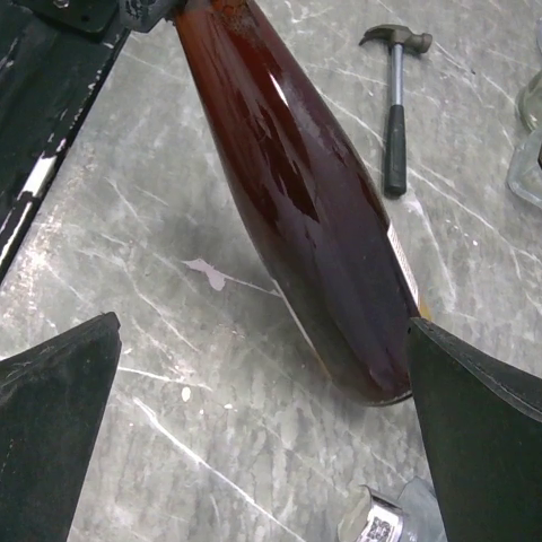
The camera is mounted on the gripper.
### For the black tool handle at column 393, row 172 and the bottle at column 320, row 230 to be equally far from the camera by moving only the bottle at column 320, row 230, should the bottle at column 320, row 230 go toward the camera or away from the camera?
away from the camera

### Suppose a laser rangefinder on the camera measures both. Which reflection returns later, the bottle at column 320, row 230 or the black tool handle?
the black tool handle

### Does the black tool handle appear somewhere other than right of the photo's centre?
no

